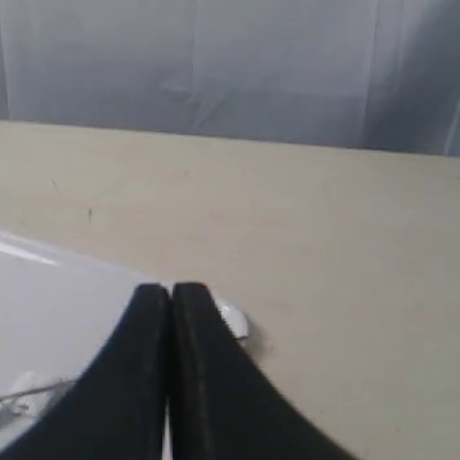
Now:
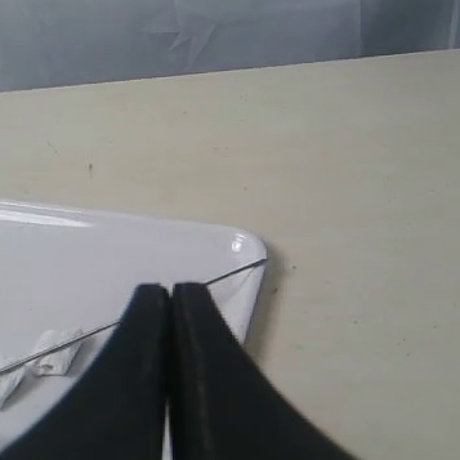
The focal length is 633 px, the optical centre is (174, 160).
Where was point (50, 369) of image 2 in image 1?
[26, 409]
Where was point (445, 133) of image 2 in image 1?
[431, 239]
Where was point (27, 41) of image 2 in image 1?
[45, 77]
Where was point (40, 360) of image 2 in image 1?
[17, 399]
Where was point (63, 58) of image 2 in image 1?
[77, 99]
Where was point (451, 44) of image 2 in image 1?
[446, 152]
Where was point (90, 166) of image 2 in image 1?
[90, 212]
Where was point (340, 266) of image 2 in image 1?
[317, 353]
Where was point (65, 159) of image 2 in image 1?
[66, 200]
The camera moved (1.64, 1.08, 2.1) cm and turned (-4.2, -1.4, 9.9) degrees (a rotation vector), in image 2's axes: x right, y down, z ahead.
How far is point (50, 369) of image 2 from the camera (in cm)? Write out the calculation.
In image 1: (26, 409)
Lens distortion: small
Without the rotation = (26, 409) rotated by (4.2, 1.4, -9.9) degrees = (85, 376)
Disparity in x = 85 - 50 = 35 px
Pixels from centre = 85 - 174 = -89 px
Depth = (focal length * move right - pixels from centre * move ahead) / disparity = (633 * 1.64 - (-89) * 2.1) / 35 = (1038.12 - (-186.9)) / 35 = 1225.02 / 35 = 35.0 cm
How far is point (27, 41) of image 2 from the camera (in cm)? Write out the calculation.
In image 1: (45, 77)
Lens distortion: small
Without the rotation = (45, 77) rotated by (4.2, 1.4, -9.9) degrees = (43, 52)
Disparity in x = 43 - 27 = 16 px
Pixels from centre = 43 - 174 = -131 px
Depth = (focal length * move right - pixels from centre * move ahead) / disparity = (633 * 1.64 - (-131) * 2.1) / 16 = (1038.12 - (-275.1)) / 16 = 1313.22 / 16 = 82.1 cm
